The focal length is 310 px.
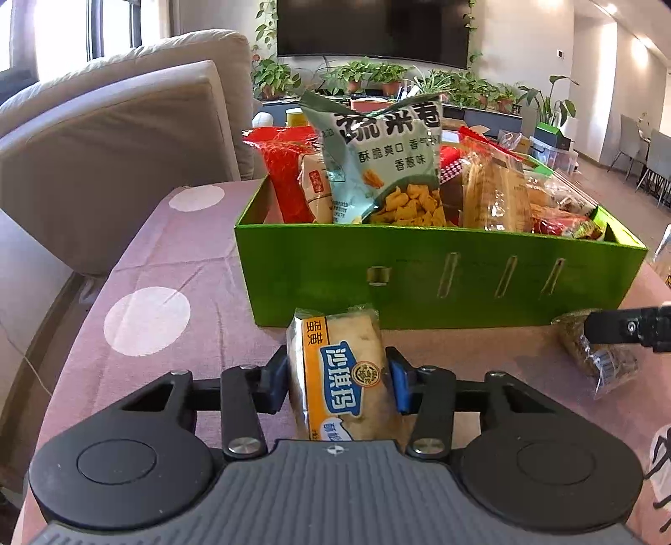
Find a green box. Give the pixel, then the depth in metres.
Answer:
(420,273), 0.159 metres

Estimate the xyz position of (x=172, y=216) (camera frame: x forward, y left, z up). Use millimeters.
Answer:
(306, 178, 72)

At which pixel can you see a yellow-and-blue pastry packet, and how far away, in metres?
[340,373], 0.117 metres

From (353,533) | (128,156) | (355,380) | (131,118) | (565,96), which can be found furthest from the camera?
(565,96)

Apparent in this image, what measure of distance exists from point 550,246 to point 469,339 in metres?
0.074

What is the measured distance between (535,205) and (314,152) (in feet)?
0.557

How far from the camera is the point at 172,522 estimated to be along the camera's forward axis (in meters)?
0.036

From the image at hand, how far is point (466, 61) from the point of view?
203.2cm

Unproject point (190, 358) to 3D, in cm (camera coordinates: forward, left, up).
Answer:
(16.6, 8.4, -4.5)

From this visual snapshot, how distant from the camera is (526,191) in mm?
171

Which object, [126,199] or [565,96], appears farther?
[565,96]

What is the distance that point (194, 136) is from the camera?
15.52 inches

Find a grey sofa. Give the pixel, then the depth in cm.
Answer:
(118, 138), 34.7 cm

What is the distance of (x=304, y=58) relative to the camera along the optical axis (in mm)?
1933

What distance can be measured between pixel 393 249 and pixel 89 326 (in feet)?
0.710

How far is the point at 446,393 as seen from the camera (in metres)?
0.084

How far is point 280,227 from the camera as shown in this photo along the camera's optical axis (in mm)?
145

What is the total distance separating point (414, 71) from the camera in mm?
2068

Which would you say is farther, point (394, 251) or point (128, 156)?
point (128, 156)

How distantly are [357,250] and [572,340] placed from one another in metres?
0.151
